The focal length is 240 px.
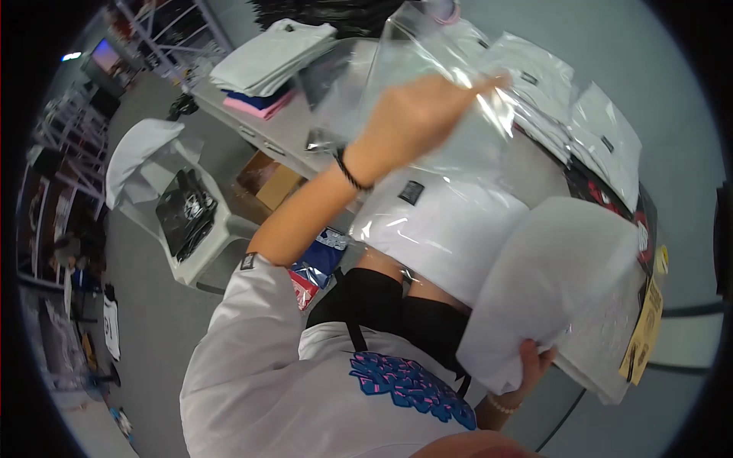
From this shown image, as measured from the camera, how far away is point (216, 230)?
663 mm

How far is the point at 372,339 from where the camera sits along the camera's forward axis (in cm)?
42.9

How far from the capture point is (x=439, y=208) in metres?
0.366

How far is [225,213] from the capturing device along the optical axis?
0.679 metres

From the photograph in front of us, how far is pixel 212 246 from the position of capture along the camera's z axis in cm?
65.5

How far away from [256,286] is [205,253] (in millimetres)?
617

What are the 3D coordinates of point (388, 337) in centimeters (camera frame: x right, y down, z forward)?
(2.8, 19.6, 44.7)

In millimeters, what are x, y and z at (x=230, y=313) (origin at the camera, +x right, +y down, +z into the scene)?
(-145, 73, 195)

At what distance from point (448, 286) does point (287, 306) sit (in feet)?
0.814

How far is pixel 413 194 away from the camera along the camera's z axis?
14.65 inches

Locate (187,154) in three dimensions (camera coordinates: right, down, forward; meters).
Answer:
(-0.736, -0.340, 0.653)

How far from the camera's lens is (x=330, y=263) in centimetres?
101.0

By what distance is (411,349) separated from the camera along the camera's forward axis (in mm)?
429

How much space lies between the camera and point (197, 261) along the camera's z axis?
2.115 ft
